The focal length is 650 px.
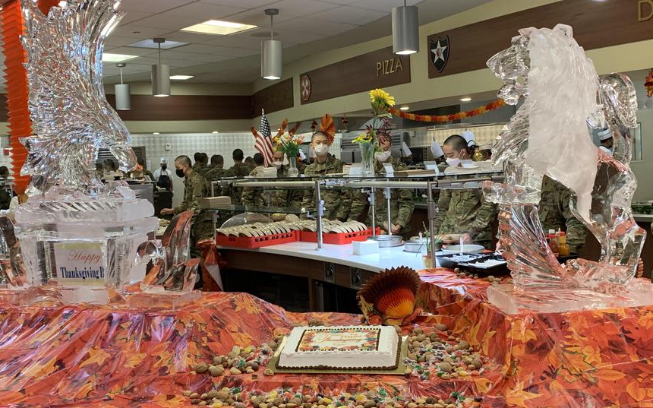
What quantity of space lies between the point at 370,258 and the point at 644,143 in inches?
164

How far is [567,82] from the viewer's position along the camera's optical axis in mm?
2035

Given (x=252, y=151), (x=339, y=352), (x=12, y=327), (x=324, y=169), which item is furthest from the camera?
(x=252, y=151)

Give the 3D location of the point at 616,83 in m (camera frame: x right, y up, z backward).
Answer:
(0.93, 0.39, -2.07)

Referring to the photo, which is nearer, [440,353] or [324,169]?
[440,353]

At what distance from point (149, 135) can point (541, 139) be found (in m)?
14.1

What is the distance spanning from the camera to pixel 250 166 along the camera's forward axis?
900 cm

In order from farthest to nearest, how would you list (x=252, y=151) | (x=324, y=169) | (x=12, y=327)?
(x=252, y=151) > (x=324, y=169) > (x=12, y=327)

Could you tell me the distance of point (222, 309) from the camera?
234 cm

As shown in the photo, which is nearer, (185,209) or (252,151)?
(185,209)

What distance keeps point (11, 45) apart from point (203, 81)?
9184mm

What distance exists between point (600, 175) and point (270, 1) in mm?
5055

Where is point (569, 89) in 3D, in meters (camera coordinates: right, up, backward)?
(0.77, 0.36, -2.04)

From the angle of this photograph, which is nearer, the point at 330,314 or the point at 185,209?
the point at 330,314

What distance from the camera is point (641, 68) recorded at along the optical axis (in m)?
5.51

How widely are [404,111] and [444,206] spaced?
14.8 feet

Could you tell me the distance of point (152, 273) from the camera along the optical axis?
2424 mm

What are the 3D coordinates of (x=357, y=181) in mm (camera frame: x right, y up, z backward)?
(212, 152, -4450)

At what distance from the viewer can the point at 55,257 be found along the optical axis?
2518mm

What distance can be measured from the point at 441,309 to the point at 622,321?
707mm

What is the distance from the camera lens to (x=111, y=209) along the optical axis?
2472 mm

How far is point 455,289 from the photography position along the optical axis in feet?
7.93

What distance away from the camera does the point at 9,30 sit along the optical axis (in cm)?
502
